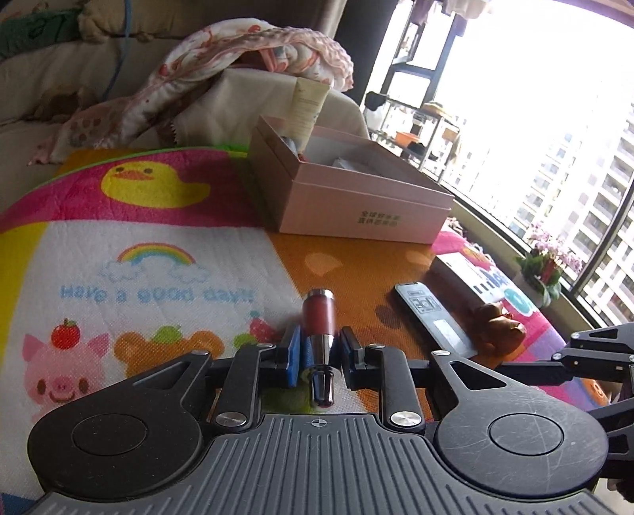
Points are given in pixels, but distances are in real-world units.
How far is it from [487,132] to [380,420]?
2683 millimetres

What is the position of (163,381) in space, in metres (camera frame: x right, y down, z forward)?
(-0.047, 0.036, 0.076)

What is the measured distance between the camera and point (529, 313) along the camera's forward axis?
28.6 cm

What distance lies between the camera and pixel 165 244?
0.20 m

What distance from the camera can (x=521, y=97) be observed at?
168.9cm

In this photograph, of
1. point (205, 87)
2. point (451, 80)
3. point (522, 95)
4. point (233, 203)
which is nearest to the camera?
point (233, 203)

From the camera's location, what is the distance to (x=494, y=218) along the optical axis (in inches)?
78.61

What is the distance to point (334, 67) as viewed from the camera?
498mm

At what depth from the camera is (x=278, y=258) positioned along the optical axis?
235 mm

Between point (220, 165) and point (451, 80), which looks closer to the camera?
point (220, 165)

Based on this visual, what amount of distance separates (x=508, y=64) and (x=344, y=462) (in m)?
2.79

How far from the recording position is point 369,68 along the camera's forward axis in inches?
38.38

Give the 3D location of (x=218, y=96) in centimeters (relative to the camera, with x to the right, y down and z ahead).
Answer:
(-14.5, -24.1, 36.7)

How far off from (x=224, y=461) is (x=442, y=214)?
33.8 cm

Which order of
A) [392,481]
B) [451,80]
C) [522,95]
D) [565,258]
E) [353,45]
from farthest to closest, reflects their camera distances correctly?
1. [451,80]
2. [522,95]
3. [565,258]
4. [353,45]
5. [392,481]

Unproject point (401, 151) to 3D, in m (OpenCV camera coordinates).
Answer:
(0.779, -1.025, 2.551)

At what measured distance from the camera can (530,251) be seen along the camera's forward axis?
1.47m

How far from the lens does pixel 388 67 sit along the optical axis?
2.74m

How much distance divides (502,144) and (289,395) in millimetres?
2596

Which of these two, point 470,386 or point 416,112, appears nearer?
point 470,386

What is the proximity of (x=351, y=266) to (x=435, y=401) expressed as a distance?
0.596 feet

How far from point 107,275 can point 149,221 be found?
0.08m

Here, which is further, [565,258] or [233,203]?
[565,258]
